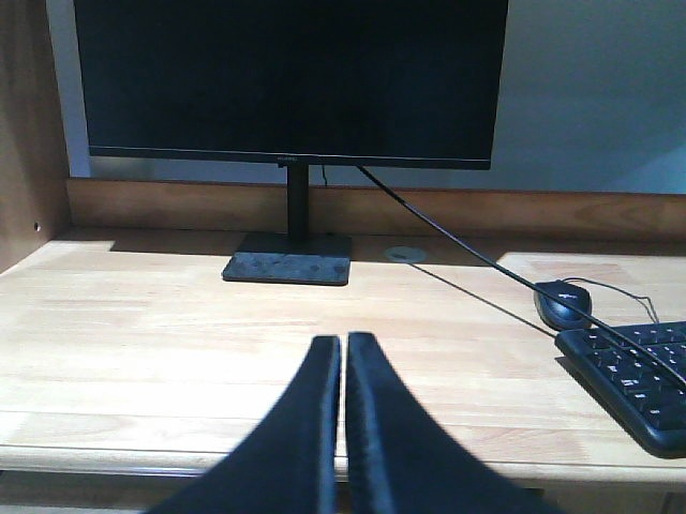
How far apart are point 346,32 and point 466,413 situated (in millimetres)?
460

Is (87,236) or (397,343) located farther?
(87,236)

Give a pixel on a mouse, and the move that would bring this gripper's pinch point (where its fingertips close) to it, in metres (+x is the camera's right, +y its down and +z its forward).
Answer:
(563,303), offset (0.233, 0.039, 0.456)

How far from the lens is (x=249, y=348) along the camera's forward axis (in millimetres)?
566

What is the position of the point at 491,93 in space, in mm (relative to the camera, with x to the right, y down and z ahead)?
(182, -183, 669)

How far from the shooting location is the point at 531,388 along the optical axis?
1.697 ft

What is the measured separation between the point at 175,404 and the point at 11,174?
18.16 inches

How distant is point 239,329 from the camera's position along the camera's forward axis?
1.977 feet

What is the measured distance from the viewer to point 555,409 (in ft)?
1.60

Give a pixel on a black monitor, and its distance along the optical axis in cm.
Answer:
(291, 80), 67.5 cm

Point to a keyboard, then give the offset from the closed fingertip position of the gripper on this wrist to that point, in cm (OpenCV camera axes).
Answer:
(638, 375), offset (26.6, 9.4, 36.9)

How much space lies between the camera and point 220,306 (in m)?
0.65

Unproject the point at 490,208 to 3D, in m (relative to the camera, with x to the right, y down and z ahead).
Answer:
(0.241, -0.052, 0.889)

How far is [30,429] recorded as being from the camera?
44.0 cm

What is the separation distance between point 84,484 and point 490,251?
62.8cm

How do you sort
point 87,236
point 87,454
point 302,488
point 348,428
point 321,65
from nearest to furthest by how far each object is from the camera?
point 302,488 < point 348,428 < point 87,454 < point 321,65 < point 87,236

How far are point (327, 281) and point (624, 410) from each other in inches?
14.80

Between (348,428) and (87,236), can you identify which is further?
(87,236)

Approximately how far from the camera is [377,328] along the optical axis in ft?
2.01

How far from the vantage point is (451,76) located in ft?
2.19
